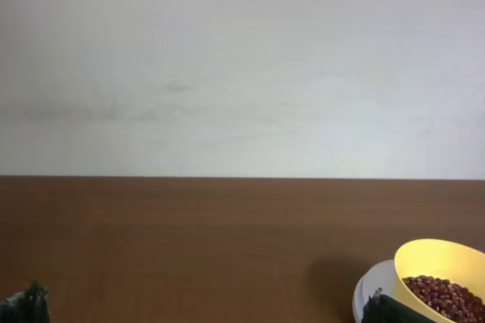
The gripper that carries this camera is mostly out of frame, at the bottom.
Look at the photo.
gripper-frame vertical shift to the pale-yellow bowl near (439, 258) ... Down: 160 millimetres.
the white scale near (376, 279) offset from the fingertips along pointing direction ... 230 millimetres.
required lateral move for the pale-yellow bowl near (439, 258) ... Right.
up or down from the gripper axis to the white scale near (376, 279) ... Down.
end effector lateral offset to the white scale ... Right: 188 millimetres.
